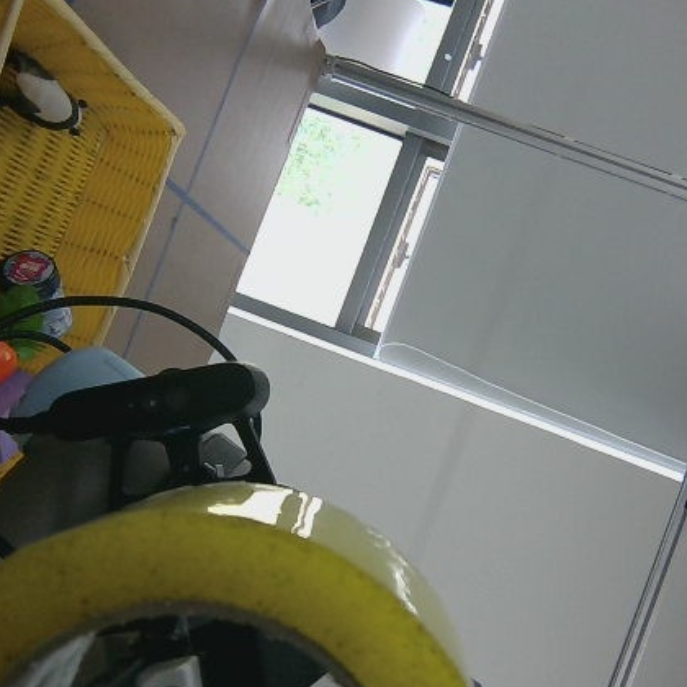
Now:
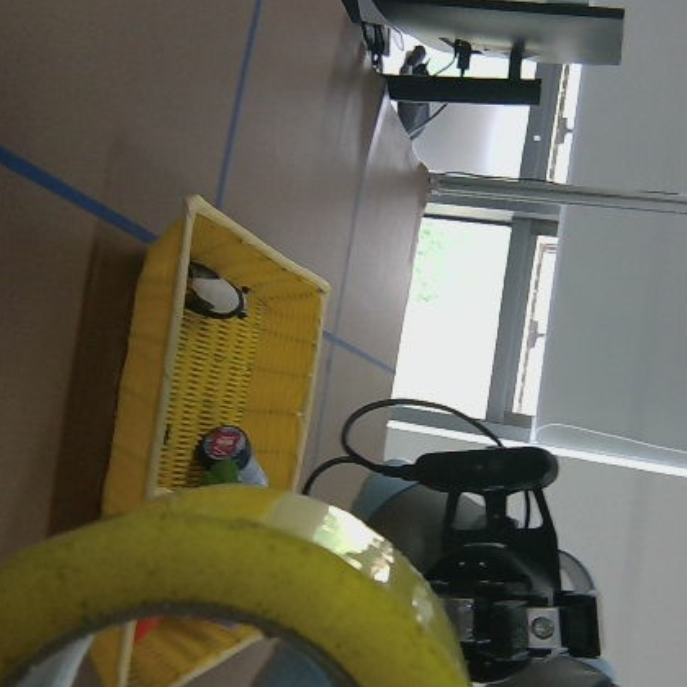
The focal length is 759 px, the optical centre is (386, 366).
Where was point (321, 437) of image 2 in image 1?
[150, 296]
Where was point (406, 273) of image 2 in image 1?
[280, 152]
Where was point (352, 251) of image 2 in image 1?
[223, 107]
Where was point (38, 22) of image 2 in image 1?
out of view
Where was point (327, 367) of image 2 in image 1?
[172, 224]
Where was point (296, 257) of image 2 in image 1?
[156, 93]
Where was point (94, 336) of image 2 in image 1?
out of view
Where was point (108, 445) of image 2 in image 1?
out of view
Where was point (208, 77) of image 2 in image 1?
out of view
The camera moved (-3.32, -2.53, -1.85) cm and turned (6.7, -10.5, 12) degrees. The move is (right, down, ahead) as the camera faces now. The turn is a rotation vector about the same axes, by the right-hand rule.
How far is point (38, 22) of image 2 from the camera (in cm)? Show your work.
Same point in image 1: out of view, so can't triangulate
Depth by eye ≈ 47.4 cm
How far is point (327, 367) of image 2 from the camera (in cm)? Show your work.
Same point in image 1: (172, 224)
Lens distortion: small
Corrected for the turn = (172, 224) rotated by (-6.7, 10.5, -12) degrees = (303, 348)
Disparity in x = 303 − 327 = -24 px
Pixels from centre = 303 − 386 = -83 px
Depth = (focal length × move right − pixels from centre × move ahead) / disparity = (759 × (-3.32) − (-83) × (-1.85)) / (-24) = (-2519.88 − 153.55) / (-24) = -2673.43 / (-24) = 111.4 cm
